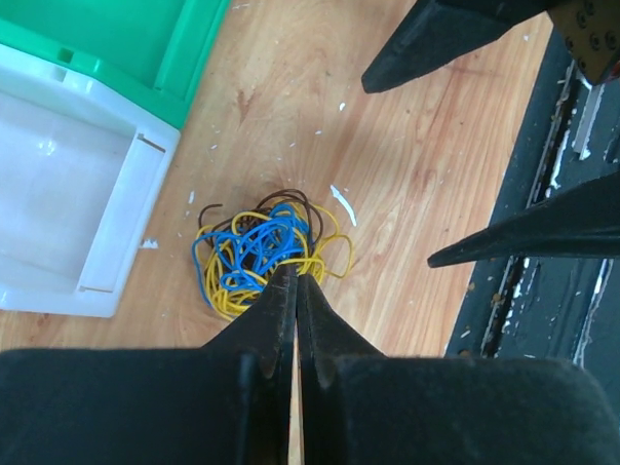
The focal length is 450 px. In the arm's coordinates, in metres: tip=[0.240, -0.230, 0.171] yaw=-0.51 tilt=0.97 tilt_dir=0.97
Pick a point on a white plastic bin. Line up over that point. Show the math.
White plastic bin: pixel (13, 159)
Spot straight below the gripper: (267, 270)
Gap right in the picture ~ -0.165 m
Gap up in the picture ~ 0.068 m
Picture right, in the arm's axes = (cos(yaw), sin(yaw)) = (cos(-0.51), sin(-0.51)) = (0.873, -0.488)
Picture up, in the arm's axes = (-sin(yaw), cos(yaw)) = (0.488, 0.873)
Move = gap right * picture right + gap up * picture up = -0.165 * (0.873, -0.488) + 0.068 * (0.488, 0.873) = (-0.111, 0.140) m
Target = tip + move = (0.240, -0.230) + (-0.111, 0.140) = (0.129, -0.090) m
Length of the move = sqrt((-0.111)**2 + 0.140**2) = 0.179 m
Lined up before moving (within 0.02 m)? 0.179 >= 0.02, so no
